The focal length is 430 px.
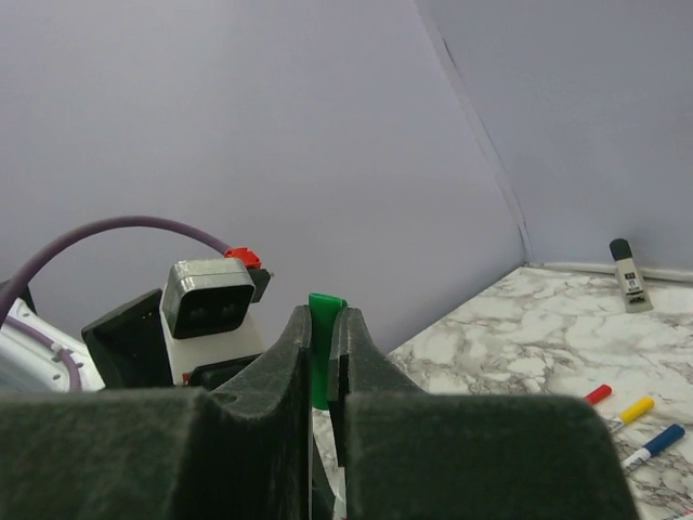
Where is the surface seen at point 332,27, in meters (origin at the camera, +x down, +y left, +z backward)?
(-0.420, 0.028, -0.759)

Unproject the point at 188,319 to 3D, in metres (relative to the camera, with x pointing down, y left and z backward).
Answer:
(0.031, 0.086, -0.229)

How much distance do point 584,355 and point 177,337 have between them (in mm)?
540

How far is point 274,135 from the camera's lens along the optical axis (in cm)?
74.0

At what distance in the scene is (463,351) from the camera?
71.2 cm

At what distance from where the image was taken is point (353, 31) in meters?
0.77

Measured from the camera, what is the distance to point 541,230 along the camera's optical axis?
877mm

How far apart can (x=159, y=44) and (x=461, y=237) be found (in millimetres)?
649

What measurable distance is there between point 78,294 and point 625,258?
2.803 ft

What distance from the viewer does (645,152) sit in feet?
2.00

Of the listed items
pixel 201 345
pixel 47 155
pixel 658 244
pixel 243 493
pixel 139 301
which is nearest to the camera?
pixel 243 493

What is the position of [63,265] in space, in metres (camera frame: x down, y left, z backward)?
(0.006, 0.438, -0.648)

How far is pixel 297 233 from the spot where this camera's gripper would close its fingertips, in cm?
63.0

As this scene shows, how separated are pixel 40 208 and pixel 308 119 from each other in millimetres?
442

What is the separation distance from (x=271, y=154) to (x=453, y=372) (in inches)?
18.63

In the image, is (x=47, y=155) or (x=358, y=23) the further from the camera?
(x=358, y=23)

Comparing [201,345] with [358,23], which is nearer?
[201,345]

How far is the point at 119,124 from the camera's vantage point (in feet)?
2.14

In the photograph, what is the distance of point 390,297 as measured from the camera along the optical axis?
2.781 feet

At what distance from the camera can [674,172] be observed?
0.59 meters

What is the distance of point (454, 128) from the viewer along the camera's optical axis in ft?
2.84

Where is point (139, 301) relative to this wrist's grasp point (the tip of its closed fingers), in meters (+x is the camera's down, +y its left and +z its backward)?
(0.008, 0.133, -0.134)

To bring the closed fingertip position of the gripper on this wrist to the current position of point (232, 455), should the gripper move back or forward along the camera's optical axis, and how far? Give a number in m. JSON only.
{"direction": "back", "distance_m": 0.111}

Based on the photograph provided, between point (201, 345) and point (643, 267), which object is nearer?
point (201, 345)

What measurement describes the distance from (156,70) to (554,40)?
620mm

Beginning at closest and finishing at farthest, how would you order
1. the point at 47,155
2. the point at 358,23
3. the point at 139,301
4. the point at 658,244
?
1. the point at 139,301
2. the point at 47,155
3. the point at 658,244
4. the point at 358,23

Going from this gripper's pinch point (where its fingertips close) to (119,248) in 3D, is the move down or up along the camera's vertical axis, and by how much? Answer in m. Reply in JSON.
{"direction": "up", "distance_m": 0.040}
